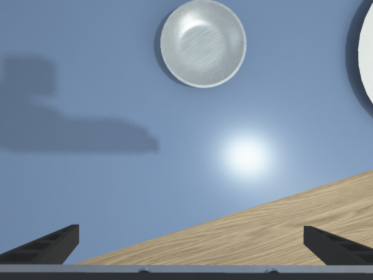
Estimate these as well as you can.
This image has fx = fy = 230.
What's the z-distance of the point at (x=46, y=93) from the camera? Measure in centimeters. Depth: 27.8 centimeters.
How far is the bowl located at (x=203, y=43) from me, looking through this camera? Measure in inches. That's 11.3 inches.
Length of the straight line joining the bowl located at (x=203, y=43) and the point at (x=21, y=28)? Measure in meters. Just about 0.220 meters.
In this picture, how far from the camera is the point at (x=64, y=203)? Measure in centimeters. Approximately 28.7 centimeters.
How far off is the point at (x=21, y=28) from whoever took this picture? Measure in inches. Depth: 10.7 inches.
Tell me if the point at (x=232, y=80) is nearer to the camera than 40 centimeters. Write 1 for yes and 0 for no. 1
